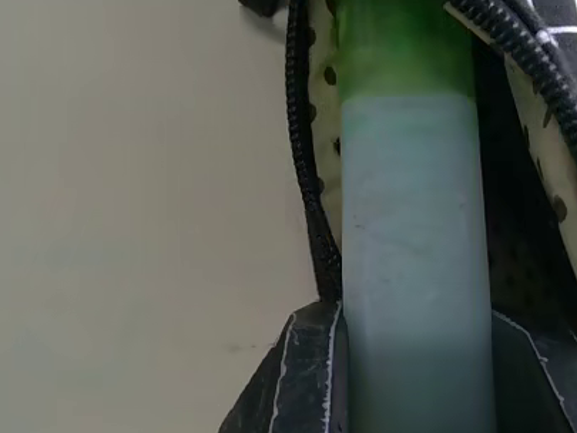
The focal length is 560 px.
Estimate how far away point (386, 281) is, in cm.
8.3
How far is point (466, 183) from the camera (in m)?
0.085
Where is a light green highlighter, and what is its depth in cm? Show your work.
Pixel: (412, 272)
Edge pixels: (342, 257), (486, 251)
Apparent size = sqrt((486 - 342)^2 + (257 - 251)^2) = 144 px
Physical size: about 2.2 cm
Depth = focal length * physical size / apparent size = 560 * 2.2 / 144 = 8.6 cm
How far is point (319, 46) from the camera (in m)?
0.094
